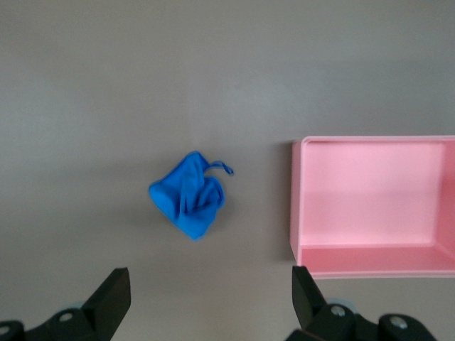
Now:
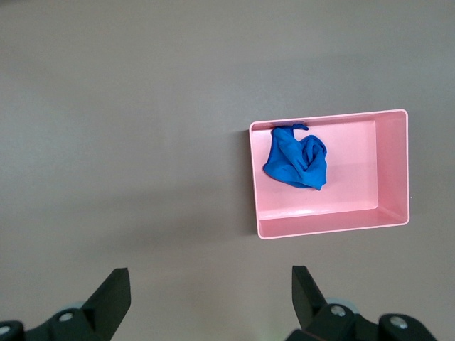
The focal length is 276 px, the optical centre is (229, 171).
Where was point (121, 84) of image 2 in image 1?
[147, 75]
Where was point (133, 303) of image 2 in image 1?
[141, 325]
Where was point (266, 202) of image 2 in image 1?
[304, 226]
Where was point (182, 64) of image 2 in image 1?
[222, 56]
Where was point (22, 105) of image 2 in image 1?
[29, 90]
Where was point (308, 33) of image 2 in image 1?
[378, 31]
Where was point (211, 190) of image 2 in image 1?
[242, 208]
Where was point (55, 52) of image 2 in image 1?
[72, 29]
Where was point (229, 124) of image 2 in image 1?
[271, 133]
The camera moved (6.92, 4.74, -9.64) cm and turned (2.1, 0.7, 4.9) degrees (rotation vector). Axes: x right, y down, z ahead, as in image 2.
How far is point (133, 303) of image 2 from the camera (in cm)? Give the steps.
In image 1: (141, 325)
Lens distortion: small
Without the rotation = (141, 325) rotated by (-2.1, -0.7, -4.9) degrees = (150, 347)
Shift in y = 347 - 303 = 44 px
Pixels from centre = 347 - 171 = 176 px
Depth = (focal length · move down - pixels from centre · move ahead) / shift = (276 · 4.74 - 176 · (-9.64)) / 44 = (1308.24 - (-1696.64)) / 44 = 3004.88 / 44 = 68.3 cm
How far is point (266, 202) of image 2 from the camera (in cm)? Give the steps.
In image 1: (304, 226)
Lens distortion: small
Without the rotation = (304, 226) rotated by (-2.1, -0.7, -4.9) degrees = (306, 230)
Shift in x = 306 - 266 = 40 px
Pixels from centre = 306 - 229 = 77 px
Depth = (focal length · move right - pixels from centre · move ahead) / shift = (276 · 6.92 - 77 · (-9.64)) / 40 = (1909.92 - (-742.28)) / 40 = 2652.2 / 40 = 66.3 cm
